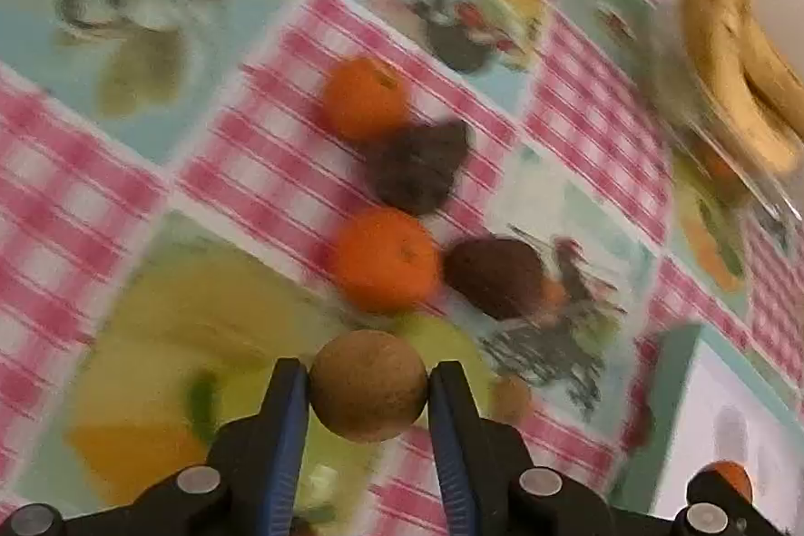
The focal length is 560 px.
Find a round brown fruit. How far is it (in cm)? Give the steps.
Location: (368, 382)
Edges: (368, 329), (368, 441)
Size in the image = 441 - 329 = 112 px
Actual size: about 2.4 cm
Distance from the camera = focal length * actual size / size in the image = 560 * 2.4 / 112 = 12.0 cm
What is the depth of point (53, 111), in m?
0.179
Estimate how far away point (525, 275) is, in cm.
22.2
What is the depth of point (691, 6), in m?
0.309
